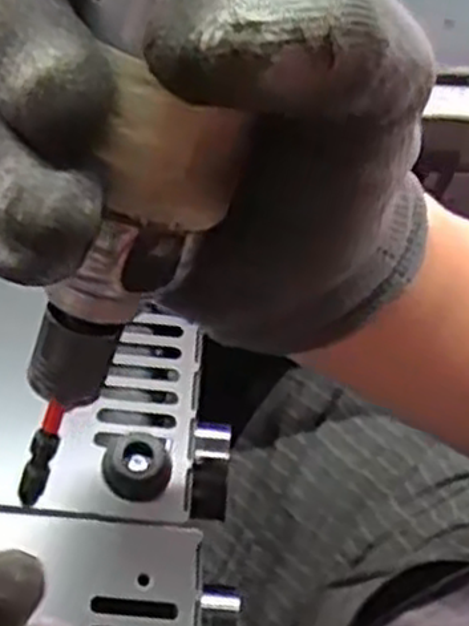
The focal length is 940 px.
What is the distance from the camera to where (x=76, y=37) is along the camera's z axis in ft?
0.507

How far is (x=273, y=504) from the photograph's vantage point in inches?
23.45

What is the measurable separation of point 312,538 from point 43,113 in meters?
0.456

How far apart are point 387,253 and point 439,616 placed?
256 millimetres

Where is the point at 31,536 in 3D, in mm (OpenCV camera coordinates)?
(-72, 79, 329)

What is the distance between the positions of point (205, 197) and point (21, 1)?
48 millimetres

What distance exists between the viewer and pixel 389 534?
0.535 meters

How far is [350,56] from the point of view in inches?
5.86

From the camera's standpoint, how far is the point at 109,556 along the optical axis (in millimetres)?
331

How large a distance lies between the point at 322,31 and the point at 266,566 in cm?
48.2

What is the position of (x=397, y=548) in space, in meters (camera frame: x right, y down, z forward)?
(0.088, 0.129, 0.527)

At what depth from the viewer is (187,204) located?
176 mm

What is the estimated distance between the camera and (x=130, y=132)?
0.166m

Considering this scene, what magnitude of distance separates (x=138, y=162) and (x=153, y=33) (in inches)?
1.22

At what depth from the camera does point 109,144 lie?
0.548 ft

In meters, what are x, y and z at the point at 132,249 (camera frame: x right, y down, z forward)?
(-0.020, -0.012, 0.180)

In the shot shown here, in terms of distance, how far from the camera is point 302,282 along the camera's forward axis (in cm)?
21.4
